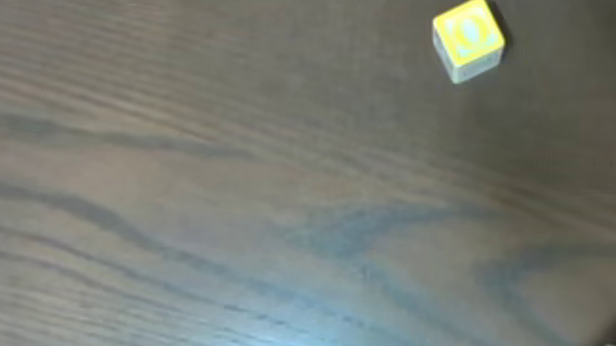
What is the distance between the camera and point (227,213)? Tell me briefly. Roughly 36.2 cm.
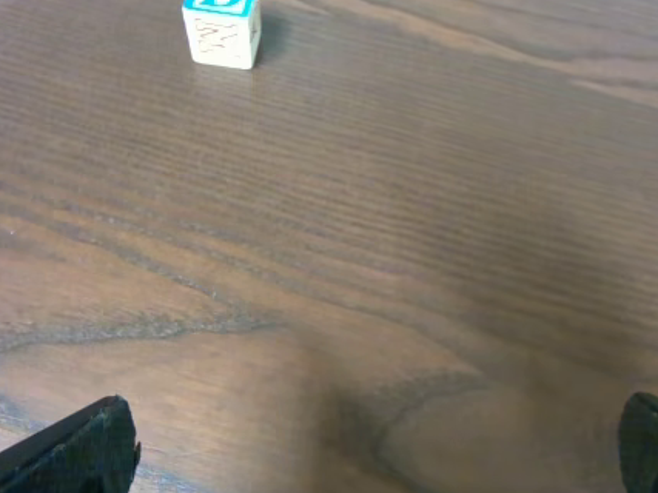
What is the distance between the camera and point (362,307)? Tell me briefly. Roughly 19.8 cm.
